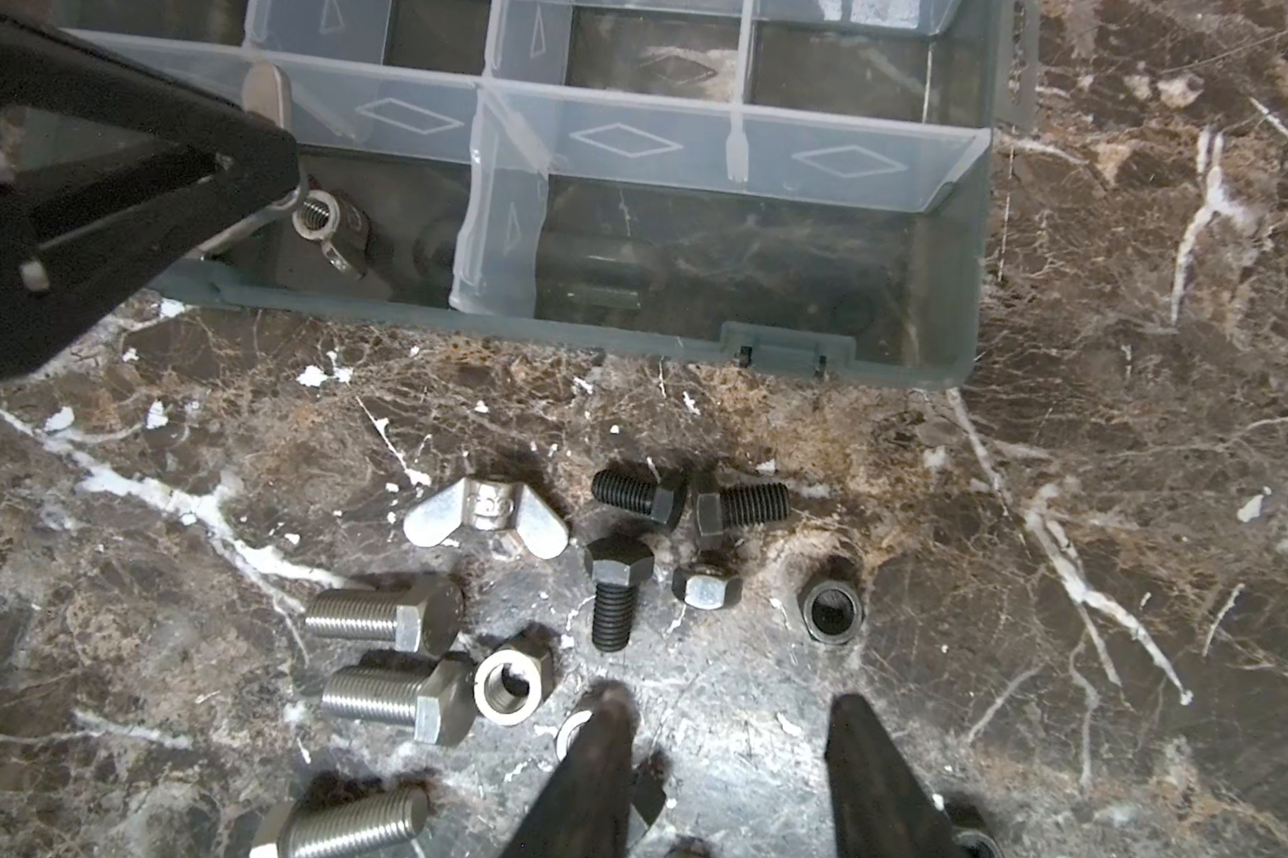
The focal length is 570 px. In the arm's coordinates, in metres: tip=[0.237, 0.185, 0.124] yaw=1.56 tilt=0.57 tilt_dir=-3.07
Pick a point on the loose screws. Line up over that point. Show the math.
Loose screws: at (385, 618)
Going straight down, the gripper lands at: (747, 595)
Offset right in the picture ~ -0.125 m
Offset up in the picture ~ -0.008 m
Picture right, in the arm's axes = (cos(yaw), sin(yaw)) = (cos(1.56), sin(1.56)) = (0.011, 1.000)
Picture up, in the arm's axes = (-sin(yaw), cos(yaw)) = (-1.000, 0.011)
Move = offset right * picture right + offset up * picture up = -0.125 * (0.011, 1.000) + (-0.008) * (-1.000, 0.011) = (0.007, -0.125) m
Target = tip + move = (0.237, 0.185) + (0.007, -0.125) = (0.244, 0.060) m
Distance to move = sqrt(0.007**2 + (-0.125)**2) = 0.125 m
Lined up before moving (within 0.02 m)? 0.125 >= 0.02, so no
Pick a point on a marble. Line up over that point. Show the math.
Marble: at (1151, 516)
Going straight down, the gripper lands at: (747, 595)
Offset right in the picture ~ 0.146 m
Offset up in the picture ~ 0.027 m
Picture right, in the arm's axes = (cos(yaw), sin(yaw)) = (cos(1.56), sin(1.56)) = (0.011, 1.000)
Picture up, in the arm's axes = (-sin(yaw), cos(yaw)) = (-1.000, 0.011)
Move = offset right * picture right + offset up * picture up = 0.146 * (0.011, 1.000) + 0.027 * (-1.000, 0.011) = (-0.025, 0.146) m
Target = tip + move = (0.237, 0.185) + (-0.025, 0.146) = (0.212, 0.331) m
Distance to move = sqrt((-0.025)**2 + 0.146**2) = 0.148 m
Lined up before moving (within 0.02 m)? 0.148 >= 0.02, so no
